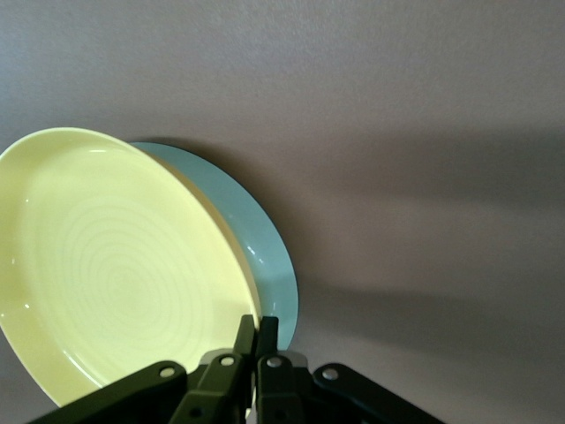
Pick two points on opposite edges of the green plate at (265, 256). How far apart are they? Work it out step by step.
Actual size ≈ 11.6 cm
Edge pixels: (176, 147), (298, 315)
Size in the image = sqrt((298 - 176)^2 + (315 - 147)^2) = 208 px
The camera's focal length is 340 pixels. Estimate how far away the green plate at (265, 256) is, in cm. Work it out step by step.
Depth = focal length * actual size / size in the image = 340 * 11.6 / 208 = 19.0 cm
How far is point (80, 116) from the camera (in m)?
0.203
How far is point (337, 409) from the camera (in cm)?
10.2
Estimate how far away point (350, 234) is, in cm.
17.8
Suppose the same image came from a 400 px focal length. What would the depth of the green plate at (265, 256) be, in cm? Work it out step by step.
Depth = focal length * actual size / size in the image = 400 * 11.6 / 208 = 22.3 cm
